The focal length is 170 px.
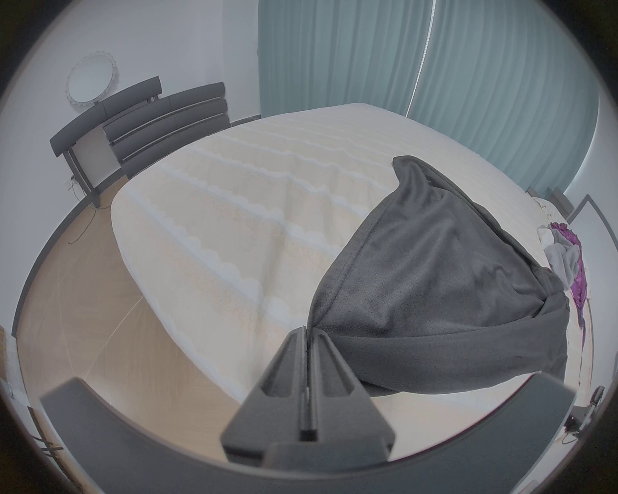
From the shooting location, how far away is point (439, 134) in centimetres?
73.2

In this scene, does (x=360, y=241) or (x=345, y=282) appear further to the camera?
(x=360, y=241)

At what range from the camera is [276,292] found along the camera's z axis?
0.135 m

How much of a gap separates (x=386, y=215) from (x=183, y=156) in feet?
1.270

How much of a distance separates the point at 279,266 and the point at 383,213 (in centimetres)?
14.2

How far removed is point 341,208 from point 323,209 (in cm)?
2.3

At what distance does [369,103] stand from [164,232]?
173.1 centimetres

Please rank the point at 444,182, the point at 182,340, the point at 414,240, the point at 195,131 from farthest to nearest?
the point at 195,131, the point at 444,182, the point at 414,240, the point at 182,340

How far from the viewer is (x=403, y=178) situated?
0.817 feet

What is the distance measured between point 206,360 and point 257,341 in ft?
0.148

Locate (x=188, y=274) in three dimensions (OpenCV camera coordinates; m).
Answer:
(-0.114, 0.026, 0.137)

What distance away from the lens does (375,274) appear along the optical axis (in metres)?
0.145

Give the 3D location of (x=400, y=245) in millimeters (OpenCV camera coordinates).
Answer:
(98, -2, 164)

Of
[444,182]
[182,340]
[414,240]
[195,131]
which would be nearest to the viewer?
[182,340]

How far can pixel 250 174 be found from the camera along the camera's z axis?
234 millimetres

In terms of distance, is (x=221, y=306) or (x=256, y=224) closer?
(x=221, y=306)

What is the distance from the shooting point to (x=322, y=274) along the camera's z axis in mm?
149

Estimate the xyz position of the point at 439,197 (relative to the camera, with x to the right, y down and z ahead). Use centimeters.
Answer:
(21.7, -8.1, 22.5)

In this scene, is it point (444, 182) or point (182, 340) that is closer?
point (182, 340)

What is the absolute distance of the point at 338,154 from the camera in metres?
0.295

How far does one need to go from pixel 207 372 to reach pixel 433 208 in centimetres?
32.1

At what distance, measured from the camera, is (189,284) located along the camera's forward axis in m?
0.132

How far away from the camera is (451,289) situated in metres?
0.127
